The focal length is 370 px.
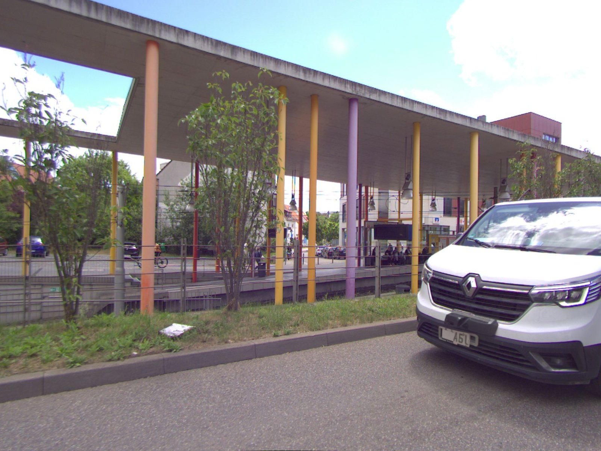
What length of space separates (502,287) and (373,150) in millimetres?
14540

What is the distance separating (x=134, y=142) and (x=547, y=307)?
1835 cm

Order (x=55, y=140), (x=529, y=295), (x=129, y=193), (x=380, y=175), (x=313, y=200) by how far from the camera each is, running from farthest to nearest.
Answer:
(x=129, y=193)
(x=380, y=175)
(x=313, y=200)
(x=55, y=140)
(x=529, y=295)

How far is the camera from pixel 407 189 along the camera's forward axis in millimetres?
14825

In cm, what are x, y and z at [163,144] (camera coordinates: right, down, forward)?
(-685, -387, 1820)

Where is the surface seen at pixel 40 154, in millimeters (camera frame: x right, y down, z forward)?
(-2867, -750, 3980)

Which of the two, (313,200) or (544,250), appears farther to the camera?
(313,200)

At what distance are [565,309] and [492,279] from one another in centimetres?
72

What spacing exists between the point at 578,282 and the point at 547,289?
0.29 m

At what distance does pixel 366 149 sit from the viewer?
17.9 metres

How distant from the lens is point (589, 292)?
360 cm

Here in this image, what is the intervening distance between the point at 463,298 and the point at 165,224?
36713 mm

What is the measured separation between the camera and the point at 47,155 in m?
3.97

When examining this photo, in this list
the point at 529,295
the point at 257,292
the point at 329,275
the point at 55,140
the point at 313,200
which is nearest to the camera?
the point at 529,295

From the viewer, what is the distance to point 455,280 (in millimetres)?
4489

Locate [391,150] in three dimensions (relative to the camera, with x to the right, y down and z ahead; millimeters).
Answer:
(4338, -3451, 17999)

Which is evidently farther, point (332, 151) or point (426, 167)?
point (426, 167)

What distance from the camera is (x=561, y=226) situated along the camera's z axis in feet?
18.7

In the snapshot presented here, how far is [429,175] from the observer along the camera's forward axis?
79.2ft

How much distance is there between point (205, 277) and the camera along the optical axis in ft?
70.5

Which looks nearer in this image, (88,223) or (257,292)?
(88,223)

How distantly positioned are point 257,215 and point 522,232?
13.6 feet

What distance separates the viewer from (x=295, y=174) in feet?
83.7
